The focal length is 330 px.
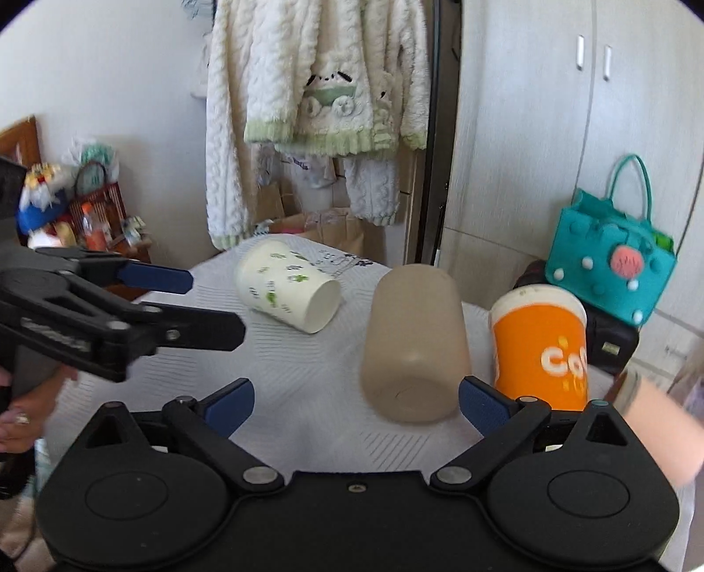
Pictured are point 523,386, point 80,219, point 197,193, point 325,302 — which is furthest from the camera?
point 197,193

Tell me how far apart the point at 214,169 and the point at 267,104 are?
1.107 feet

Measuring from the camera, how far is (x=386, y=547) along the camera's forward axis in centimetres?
3.8

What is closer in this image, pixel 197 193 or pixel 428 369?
pixel 428 369

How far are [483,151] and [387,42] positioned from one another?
0.380m

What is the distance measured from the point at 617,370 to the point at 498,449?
0.829m

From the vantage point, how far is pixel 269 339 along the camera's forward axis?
0.933 feet

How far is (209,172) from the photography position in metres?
0.788

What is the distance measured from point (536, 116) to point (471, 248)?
1.430ft

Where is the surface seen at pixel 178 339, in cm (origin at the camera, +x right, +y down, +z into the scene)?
(-7.0, 1.3, 11.6)

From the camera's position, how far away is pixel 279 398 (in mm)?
235

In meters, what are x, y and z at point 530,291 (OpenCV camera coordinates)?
(0.136, -0.010, 0.228)

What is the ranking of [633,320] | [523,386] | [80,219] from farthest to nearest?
1. [80,219]
2. [633,320]
3. [523,386]

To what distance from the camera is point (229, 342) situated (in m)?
0.139

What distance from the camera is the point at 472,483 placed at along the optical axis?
51 mm

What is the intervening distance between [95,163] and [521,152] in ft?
4.293

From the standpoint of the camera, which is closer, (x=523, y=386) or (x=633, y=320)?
(x=523, y=386)

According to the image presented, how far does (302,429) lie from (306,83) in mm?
648

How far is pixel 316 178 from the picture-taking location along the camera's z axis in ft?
3.987

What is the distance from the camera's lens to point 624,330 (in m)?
0.560

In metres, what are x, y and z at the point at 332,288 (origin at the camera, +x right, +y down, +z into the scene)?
(-0.020, -0.014, 0.282)

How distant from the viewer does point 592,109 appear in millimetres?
521
